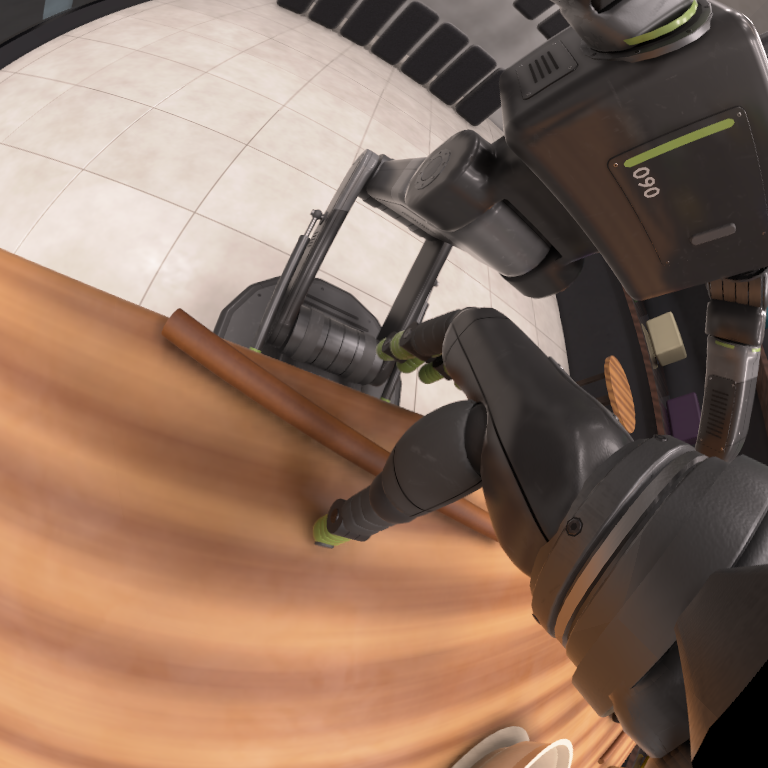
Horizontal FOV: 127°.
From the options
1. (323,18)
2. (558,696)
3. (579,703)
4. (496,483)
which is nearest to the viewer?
(496,483)

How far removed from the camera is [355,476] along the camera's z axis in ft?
0.62

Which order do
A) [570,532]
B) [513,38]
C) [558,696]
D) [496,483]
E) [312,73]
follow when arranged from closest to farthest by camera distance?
[570,532]
[496,483]
[558,696]
[312,73]
[513,38]

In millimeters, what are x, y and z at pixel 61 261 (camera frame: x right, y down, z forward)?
(-943, -358, 659)

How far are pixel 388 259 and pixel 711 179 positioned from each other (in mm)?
1379

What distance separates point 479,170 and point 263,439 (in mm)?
334

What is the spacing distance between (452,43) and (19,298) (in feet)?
12.95

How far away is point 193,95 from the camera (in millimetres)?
1064

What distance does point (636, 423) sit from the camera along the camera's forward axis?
175.6cm

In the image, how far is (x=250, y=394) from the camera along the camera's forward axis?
0.518 ft

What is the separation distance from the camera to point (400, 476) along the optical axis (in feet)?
0.36

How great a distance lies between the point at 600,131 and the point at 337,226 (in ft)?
1.81

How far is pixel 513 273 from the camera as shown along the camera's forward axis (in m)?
0.44

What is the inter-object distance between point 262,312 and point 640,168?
2.479 feet

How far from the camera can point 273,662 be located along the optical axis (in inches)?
5.04

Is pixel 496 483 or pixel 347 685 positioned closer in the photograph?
pixel 496 483

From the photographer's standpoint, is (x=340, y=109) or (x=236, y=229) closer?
(x=236, y=229)

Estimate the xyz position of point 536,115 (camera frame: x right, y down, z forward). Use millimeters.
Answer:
(115, -202, 189)

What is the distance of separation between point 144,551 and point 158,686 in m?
0.07

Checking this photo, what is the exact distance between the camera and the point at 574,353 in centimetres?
231.6

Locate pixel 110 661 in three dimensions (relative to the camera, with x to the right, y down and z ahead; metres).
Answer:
(-0.121, 0.123, 0.083)

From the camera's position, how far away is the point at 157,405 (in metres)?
0.14

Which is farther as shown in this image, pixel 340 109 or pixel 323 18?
pixel 323 18
